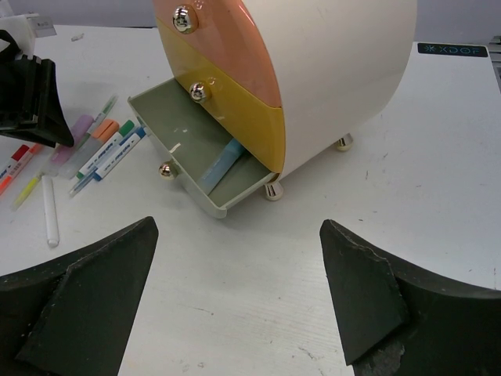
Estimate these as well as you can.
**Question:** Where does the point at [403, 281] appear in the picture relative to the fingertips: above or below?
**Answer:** below

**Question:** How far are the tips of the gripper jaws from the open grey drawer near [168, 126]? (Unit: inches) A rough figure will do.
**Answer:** 12

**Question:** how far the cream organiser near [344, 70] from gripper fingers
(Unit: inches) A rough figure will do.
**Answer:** 7

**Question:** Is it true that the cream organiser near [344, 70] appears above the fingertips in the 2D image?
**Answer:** yes

